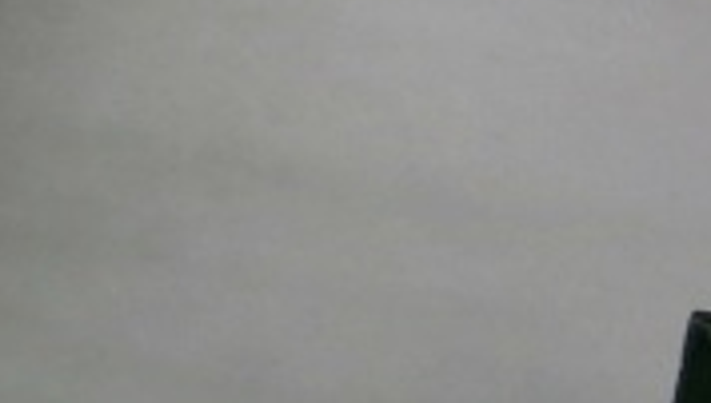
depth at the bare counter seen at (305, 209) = 0.174 m
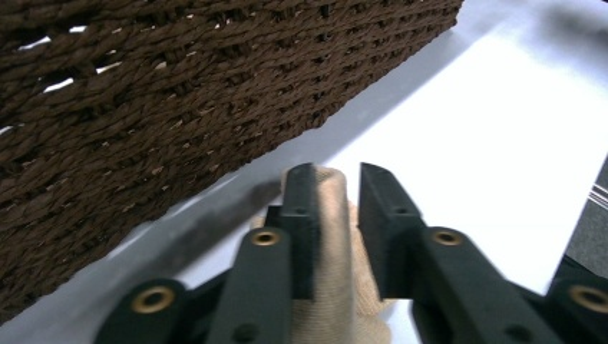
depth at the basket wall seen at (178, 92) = 0.109 m
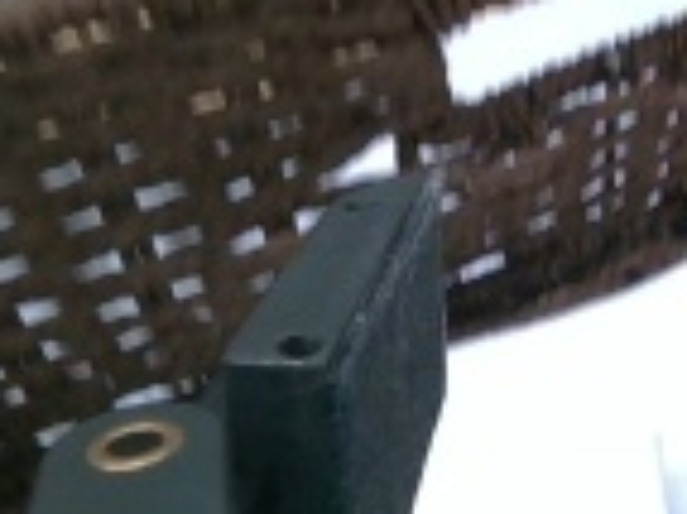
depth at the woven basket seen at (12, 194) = 0.203 m
